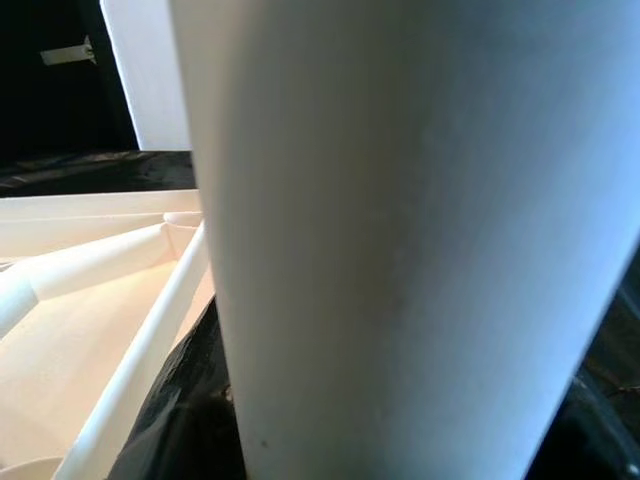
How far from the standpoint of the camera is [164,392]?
0.204ft

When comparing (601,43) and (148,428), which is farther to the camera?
(148,428)

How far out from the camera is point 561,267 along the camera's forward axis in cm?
4.8

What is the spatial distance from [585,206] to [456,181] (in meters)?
0.02

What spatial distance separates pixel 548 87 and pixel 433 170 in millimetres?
14

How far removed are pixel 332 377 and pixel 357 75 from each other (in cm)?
3.8

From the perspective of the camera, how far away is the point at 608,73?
1.58 inches

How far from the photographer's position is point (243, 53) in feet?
0.14

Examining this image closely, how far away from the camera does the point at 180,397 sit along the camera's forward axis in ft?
0.20

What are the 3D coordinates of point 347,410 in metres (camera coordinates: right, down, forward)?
(0.004, 0.025, 0.057)

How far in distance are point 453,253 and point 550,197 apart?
0.01m

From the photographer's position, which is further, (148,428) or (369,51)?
(148,428)

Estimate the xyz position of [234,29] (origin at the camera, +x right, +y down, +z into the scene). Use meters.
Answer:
(-0.009, -0.021, 0.040)

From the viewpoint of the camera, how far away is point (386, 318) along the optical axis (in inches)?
1.93

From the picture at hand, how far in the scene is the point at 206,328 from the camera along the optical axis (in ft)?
0.23

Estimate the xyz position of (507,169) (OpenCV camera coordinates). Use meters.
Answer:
(0.019, -0.007, 0.042)

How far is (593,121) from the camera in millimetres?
42

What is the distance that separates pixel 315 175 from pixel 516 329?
32mm

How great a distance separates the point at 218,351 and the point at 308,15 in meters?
0.05

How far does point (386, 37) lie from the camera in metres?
0.04
